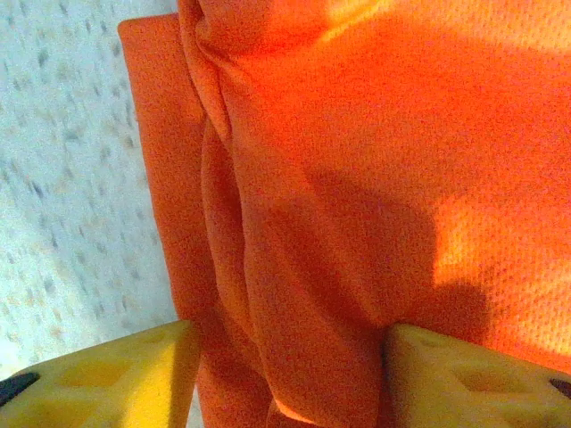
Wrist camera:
- camera-to-point <316, 177> distance: 0.09 m
- camera-to-point <41, 176> distance: 0.11 m
- camera-to-point <48, 31> distance: 0.10 m
